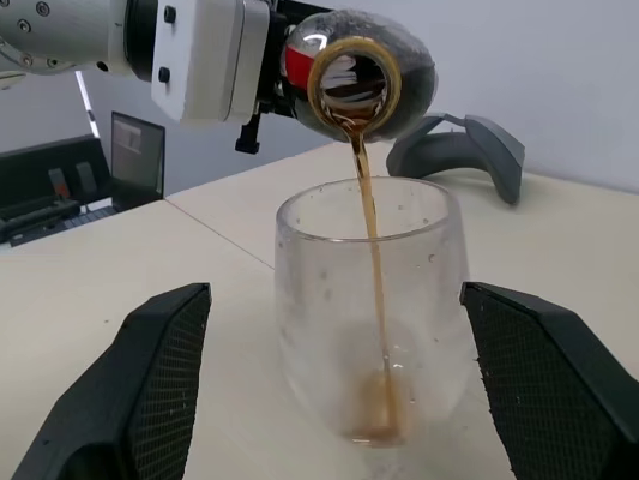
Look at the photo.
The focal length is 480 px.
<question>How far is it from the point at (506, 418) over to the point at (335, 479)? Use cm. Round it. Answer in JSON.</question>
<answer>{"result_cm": 21}</answer>
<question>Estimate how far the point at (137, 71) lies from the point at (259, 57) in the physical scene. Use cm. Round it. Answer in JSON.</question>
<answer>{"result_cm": 7}</answer>
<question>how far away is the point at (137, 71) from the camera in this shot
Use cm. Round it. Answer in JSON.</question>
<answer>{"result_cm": 22}</answer>
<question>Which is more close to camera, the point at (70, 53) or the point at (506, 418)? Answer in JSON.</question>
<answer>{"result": "point at (506, 418)"}</answer>
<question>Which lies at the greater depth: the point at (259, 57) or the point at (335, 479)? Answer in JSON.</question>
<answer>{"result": "point at (335, 479)"}</answer>
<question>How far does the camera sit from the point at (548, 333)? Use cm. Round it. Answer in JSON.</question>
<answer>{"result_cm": 7}</answer>
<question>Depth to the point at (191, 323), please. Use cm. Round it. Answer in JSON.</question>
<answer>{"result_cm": 8}</answer>
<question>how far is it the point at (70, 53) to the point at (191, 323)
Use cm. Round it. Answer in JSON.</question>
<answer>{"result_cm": 19}</answer>
